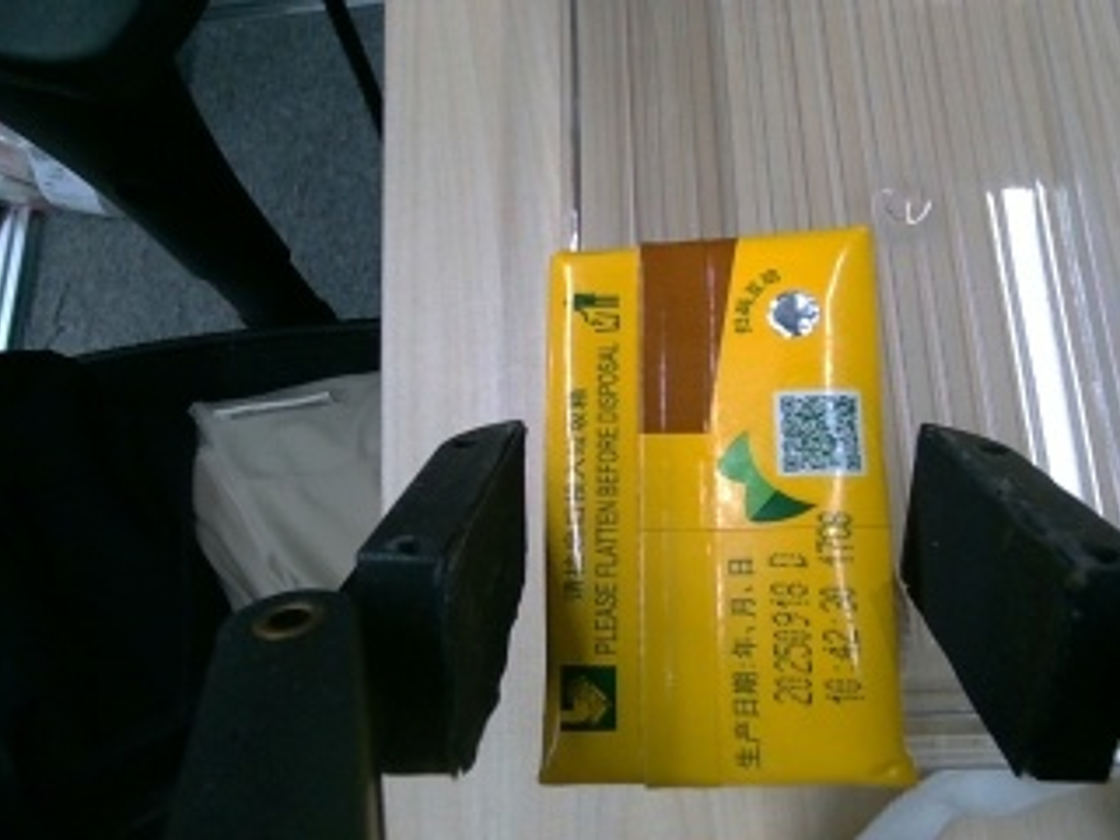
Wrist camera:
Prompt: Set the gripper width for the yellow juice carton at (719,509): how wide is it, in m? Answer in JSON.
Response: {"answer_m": 0.038}

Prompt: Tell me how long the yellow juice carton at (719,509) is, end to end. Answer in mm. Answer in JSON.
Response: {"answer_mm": 61}

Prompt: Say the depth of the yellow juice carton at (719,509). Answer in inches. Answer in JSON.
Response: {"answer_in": 3.3}

